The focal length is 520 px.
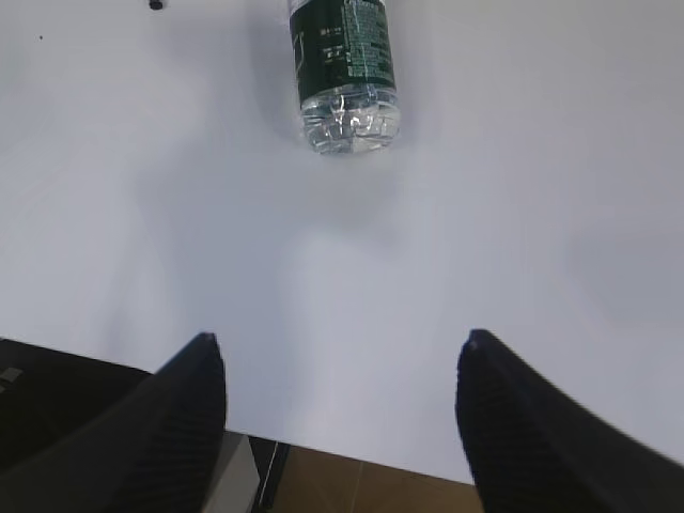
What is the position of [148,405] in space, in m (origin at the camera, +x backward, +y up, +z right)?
(-0.086, -0.028, -0.032)

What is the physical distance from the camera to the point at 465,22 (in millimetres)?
364

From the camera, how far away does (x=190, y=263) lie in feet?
1.112

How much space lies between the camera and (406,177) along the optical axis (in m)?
0.352

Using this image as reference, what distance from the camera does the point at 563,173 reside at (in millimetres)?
358

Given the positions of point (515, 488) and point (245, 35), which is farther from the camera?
point (245, 35)

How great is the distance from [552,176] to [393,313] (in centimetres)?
14.2

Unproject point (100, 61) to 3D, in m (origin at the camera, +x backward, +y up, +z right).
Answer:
(-0.347, 0.115, -0.160)

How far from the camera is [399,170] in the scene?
0.352m

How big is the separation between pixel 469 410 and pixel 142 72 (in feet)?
1.052

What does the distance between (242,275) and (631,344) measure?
26.2cm

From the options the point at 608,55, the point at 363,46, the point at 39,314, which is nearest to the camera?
the point at 363,46

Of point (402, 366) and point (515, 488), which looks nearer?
point (515, 488)

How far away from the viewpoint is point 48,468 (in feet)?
0.227

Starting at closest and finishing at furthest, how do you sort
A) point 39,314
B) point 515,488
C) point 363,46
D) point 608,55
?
point 515,488 < point 363,46 < point 39,314 < point 608,55

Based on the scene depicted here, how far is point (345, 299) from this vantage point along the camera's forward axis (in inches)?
13.51

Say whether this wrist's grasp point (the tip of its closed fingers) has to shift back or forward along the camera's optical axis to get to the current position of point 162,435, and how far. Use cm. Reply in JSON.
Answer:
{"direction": "back", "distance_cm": 3.8}

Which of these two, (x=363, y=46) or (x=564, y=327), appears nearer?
(x=363, y=46)

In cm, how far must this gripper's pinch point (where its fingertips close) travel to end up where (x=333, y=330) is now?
22.3

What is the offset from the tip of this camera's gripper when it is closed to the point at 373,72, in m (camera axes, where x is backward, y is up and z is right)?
(-0.178, 0.119, 0.018)

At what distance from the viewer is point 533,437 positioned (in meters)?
0.080

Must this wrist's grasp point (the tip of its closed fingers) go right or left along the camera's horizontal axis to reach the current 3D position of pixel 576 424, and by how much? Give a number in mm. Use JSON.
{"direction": "right", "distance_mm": 36}

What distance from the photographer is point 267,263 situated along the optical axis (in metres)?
0.342

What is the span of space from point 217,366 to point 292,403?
239 mm

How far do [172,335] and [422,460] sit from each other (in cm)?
17.9

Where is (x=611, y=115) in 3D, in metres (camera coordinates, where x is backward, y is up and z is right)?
(-0.364, 0.083, 0.184)

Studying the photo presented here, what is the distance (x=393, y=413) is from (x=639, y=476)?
287 millimetres
